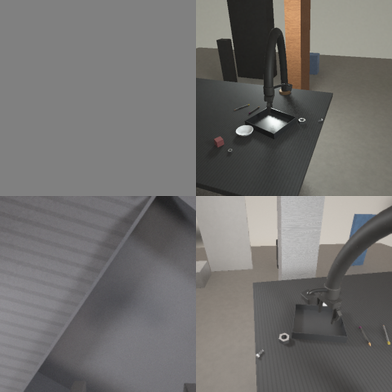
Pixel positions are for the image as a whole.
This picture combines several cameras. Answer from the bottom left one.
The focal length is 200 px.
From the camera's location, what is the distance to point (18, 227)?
0.197 metres

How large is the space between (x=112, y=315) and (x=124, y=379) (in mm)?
77

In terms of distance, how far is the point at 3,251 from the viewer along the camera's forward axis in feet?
0.670

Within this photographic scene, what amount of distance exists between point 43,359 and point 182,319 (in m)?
0.140

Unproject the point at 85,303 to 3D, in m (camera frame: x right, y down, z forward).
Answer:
(-0.012, 0.010, 0.206)

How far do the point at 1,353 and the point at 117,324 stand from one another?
0.431 ft

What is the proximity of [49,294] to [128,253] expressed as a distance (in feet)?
0.293

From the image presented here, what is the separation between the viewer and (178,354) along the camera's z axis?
0.688 feet

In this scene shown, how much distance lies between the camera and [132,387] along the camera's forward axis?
0.225 metres

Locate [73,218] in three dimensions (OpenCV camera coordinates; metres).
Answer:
(-0.022, -0.070, 0.190)

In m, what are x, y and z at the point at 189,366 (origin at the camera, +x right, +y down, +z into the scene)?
(0.100, 0.080, 0.212)

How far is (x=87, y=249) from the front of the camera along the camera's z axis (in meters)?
0.195

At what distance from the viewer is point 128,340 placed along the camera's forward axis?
21.2 centimetres

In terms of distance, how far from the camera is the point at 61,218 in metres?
0.191

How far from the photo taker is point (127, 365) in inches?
8.62

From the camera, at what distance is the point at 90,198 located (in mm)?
184
